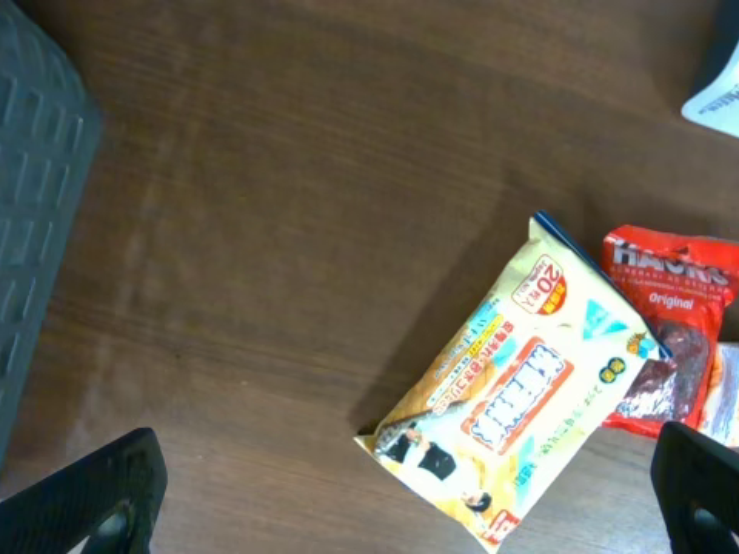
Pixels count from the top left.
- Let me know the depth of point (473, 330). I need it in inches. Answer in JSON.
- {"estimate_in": 13.6}
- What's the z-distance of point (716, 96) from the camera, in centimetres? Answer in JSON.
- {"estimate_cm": 33.7}
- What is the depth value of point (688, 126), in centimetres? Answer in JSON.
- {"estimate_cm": 37.5}
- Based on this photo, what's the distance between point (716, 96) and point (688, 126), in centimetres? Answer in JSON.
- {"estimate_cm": 4.0}
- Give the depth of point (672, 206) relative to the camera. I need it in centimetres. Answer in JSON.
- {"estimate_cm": 37.7}
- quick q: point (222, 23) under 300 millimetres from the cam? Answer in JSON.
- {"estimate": false}
